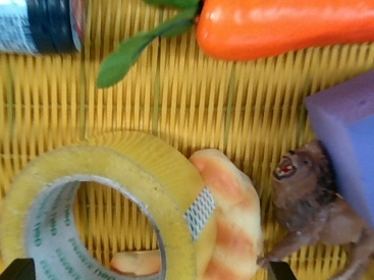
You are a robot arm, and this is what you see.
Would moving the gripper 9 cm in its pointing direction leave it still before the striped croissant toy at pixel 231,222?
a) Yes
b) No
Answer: b
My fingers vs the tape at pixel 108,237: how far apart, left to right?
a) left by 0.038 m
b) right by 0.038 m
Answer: a
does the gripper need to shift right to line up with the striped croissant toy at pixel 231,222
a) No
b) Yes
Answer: b
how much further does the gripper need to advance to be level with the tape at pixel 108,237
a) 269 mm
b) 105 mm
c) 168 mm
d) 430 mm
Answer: b
